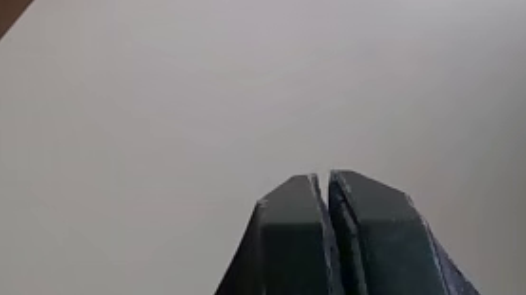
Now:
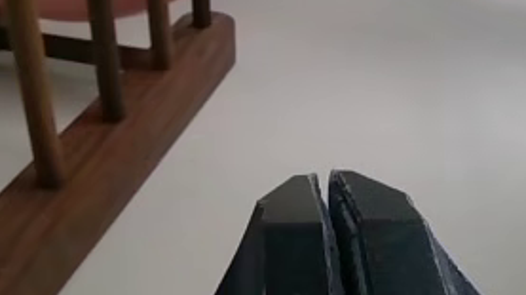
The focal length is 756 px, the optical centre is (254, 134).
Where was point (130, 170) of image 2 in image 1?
out of view
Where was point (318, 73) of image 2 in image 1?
out of view
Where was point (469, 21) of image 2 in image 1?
out of view
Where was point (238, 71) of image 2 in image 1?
out of view
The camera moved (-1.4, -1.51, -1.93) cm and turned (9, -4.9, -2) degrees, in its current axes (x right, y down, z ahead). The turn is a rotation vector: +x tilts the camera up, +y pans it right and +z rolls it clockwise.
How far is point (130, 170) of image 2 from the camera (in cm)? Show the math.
In image 1: out of view, so can't triangulate
Depth by eye ≈ 23.5 cm
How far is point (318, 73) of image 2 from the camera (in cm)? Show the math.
In image 1: out of view, so can't triangulate
Depth by eye ≈ 30.4 cm
